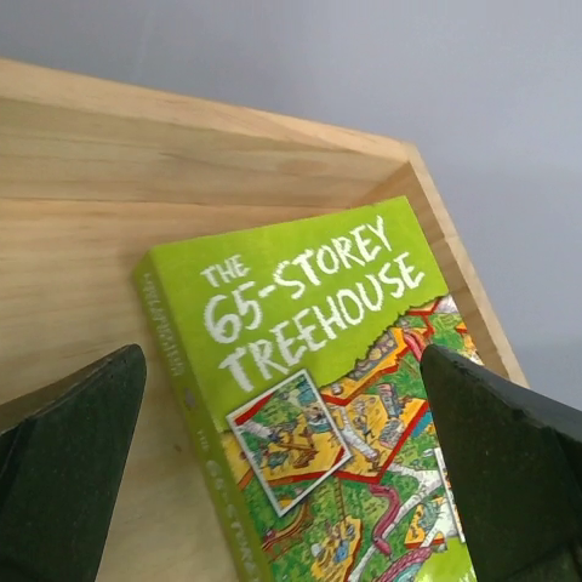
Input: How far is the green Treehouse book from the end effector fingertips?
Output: 37 mm.
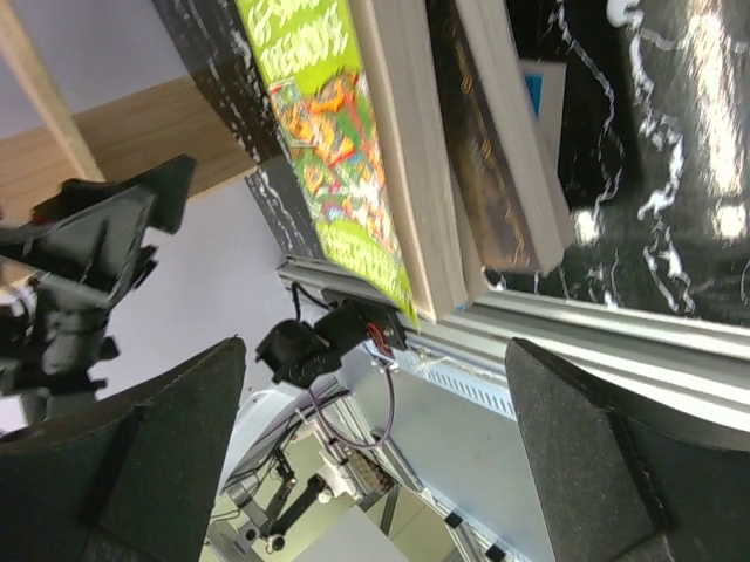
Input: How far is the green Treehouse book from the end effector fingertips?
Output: 163 mm.
